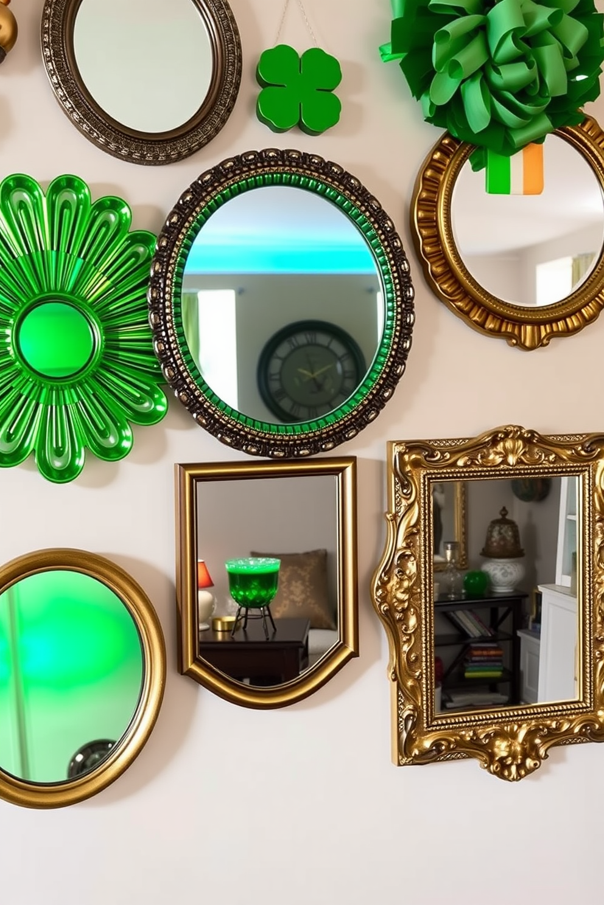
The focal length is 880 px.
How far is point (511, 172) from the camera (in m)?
1.32
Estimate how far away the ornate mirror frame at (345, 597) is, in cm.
122.9
